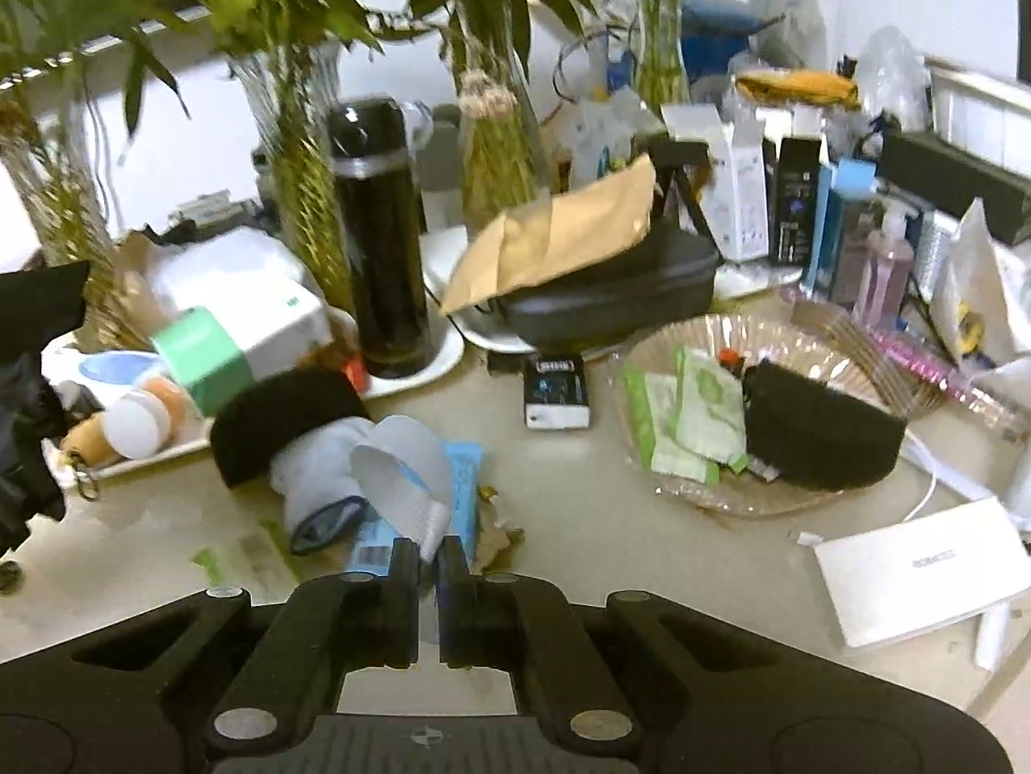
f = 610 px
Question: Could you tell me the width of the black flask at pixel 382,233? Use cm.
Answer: Something like 5.7 cm.

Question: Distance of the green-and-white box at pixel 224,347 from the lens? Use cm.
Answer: 43.9 cm.

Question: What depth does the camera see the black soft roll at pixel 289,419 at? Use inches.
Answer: It's about 16.2 in away.

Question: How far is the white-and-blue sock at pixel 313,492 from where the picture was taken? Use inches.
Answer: I'd estimate 14.5 in.

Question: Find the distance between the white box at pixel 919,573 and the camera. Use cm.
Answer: Looks like 25.4 cm.

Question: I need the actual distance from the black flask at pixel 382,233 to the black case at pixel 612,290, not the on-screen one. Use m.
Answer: Looks like 0.186 m.

